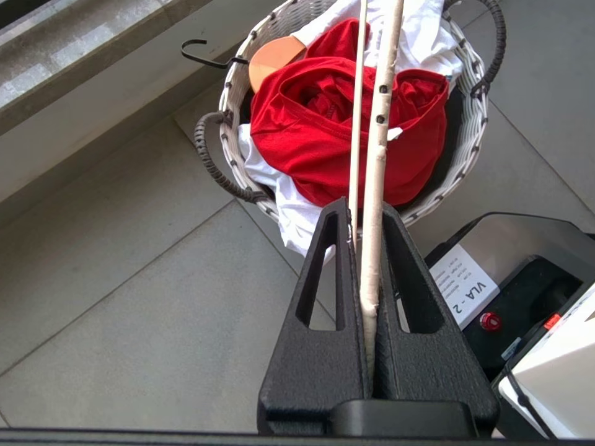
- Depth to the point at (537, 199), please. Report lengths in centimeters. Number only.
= 91.2
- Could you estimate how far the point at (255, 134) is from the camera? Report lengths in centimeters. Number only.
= 53.2
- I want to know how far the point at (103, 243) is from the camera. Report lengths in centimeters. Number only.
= 88.1
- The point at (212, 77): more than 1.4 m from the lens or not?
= No.
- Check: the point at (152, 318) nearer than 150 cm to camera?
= Yes.
